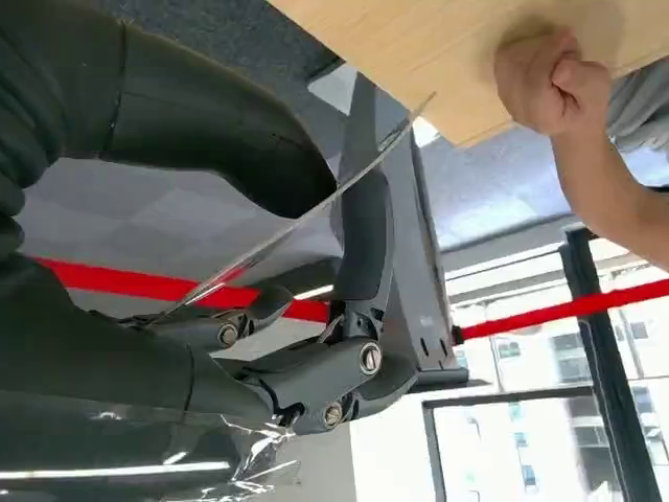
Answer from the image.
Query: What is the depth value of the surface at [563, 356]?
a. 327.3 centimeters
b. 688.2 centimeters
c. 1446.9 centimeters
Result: a.
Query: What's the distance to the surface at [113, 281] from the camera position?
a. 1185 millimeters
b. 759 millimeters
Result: b.
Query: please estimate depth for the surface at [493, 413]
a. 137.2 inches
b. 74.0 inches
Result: a.
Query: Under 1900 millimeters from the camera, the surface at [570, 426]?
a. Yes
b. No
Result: b.
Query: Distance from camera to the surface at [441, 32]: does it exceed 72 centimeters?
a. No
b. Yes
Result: a.
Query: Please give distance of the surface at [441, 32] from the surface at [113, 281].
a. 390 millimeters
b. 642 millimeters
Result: b.
